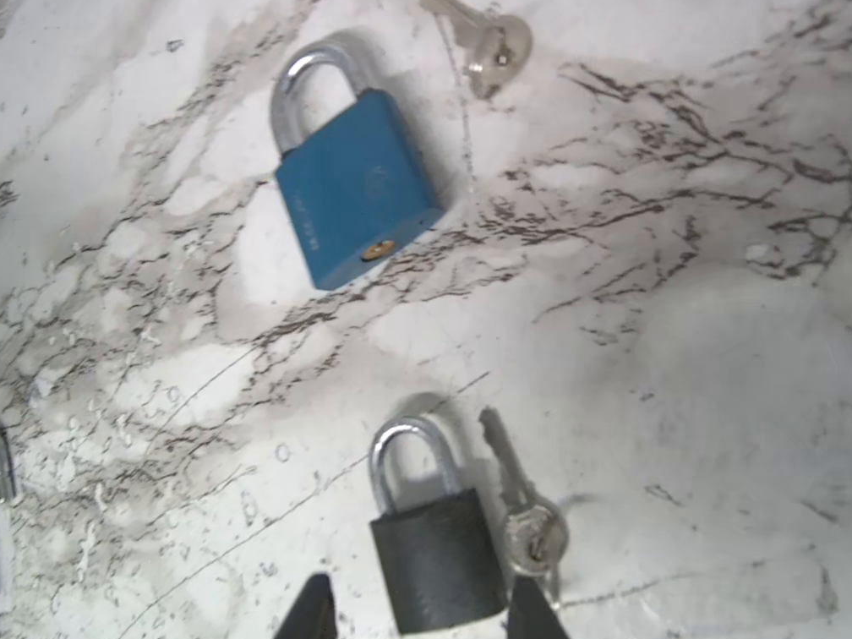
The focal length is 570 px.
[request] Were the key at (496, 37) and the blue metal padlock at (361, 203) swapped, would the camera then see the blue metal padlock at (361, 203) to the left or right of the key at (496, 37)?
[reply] right
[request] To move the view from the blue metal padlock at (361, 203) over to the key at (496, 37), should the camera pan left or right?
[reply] right
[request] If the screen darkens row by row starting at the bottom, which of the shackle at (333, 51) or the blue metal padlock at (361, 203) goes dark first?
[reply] the blue metal padlock
